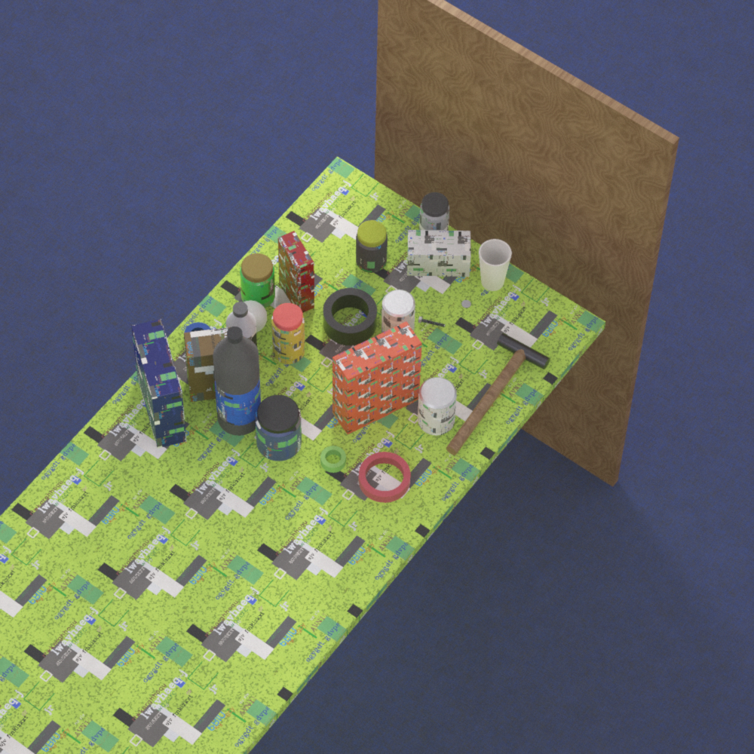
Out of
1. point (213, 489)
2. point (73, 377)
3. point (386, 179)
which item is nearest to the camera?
point (213, 489)

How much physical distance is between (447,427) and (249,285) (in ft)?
1.64

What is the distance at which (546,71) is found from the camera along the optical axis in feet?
17.64

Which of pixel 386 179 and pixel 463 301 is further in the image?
pixel 386 179

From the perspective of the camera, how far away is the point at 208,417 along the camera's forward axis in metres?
5.47

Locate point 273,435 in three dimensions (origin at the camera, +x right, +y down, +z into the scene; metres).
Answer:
(-0.202, 0.114, 5.334)

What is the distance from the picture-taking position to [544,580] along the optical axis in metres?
6.30

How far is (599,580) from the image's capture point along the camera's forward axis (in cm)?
629.7

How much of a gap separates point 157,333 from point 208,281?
1379 millimetres

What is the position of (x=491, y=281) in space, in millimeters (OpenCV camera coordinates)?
(235, -195, 5604)

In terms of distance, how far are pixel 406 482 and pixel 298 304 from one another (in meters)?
0.46

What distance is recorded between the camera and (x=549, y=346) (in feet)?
18.28

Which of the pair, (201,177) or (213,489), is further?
(201,177)

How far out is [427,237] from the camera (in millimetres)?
5613

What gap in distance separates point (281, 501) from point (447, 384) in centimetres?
40.0

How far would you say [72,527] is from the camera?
17.509 ft

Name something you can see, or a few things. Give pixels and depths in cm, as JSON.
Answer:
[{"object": "cup", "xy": [494, 263], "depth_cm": 563.6}, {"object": "jar", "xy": [278, 427], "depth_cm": 532.2}]

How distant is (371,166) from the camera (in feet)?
22.65
